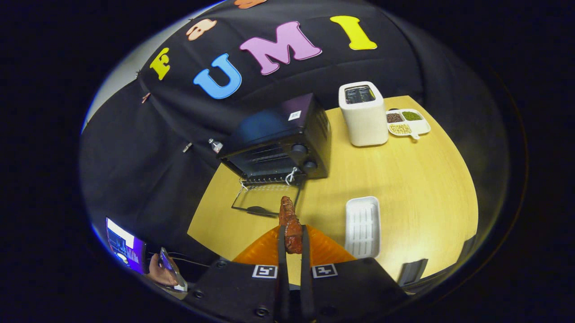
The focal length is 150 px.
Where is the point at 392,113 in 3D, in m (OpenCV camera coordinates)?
(0.377, -0.232, 0.421)

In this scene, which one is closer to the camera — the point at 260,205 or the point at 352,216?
the point at 352,216

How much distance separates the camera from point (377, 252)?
8.43 inches

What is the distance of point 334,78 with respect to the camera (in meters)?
0.593

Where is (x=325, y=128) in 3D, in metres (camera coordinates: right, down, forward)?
(0.101, -0.137, 0.428)

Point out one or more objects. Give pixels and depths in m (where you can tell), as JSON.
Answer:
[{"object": "orange plate", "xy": [325, 251], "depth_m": 0.085}, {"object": "food", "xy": [289, 224]}]

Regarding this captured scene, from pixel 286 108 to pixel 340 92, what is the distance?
19.2 centimetres

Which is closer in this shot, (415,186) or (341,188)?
(415,186)

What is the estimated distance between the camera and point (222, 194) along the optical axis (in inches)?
25.91

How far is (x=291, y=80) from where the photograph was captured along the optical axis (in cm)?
64.6

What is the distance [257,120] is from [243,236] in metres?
0.456

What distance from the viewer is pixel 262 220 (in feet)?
1.432

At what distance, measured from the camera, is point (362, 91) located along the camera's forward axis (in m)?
0.364

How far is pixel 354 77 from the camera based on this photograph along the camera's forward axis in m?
0.562

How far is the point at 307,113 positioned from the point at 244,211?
43.5 cm

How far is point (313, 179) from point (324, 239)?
345 millimetres

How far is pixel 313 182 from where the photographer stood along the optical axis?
0.438 m

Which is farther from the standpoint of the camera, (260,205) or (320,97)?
(320,97)
